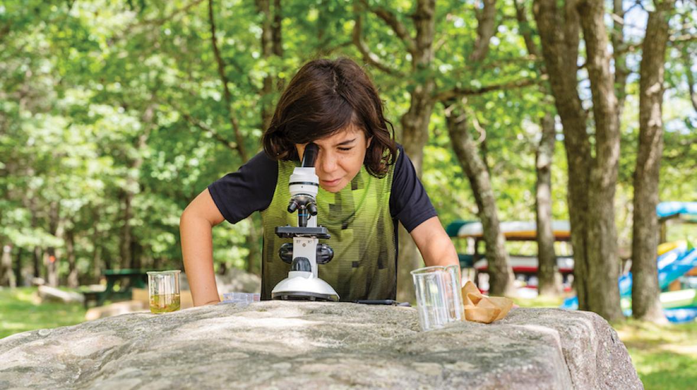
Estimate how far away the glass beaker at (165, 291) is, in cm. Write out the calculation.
Edge pixels: (163, 270), (163, 313)
Actual span ≈ 16.3 cm
Span in the image = 313 − 270 = 43 px
Focal length ≈ 760 px
Distance from the camera = focal length × actual span ÷ span in the image = 760 × 16.3 ÷ 43 = 288.1 cm
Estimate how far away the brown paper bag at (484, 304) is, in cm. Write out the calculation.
Edge pixels: (462, 302), (512, 302)
Actual span ≈ 15.3 cm
Span in the image = 512 − 462 = 50 px
Distance from the camera = focal length × actual span ÷ span in the image = 760 × 15.3 ÷ 50 = 232.6 cm
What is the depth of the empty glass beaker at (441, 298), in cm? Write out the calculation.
Edge pixels: (430, 266), (440, 328)
Actual span ≈ 17.6 cm
Span in the image = √((440 − 430)² + (328 − 266)²) = 63 px
Distance from the camera = focal length × actual span ÷ span in the image = 760 × 17.6 ÷ 63 = 212.3 cm
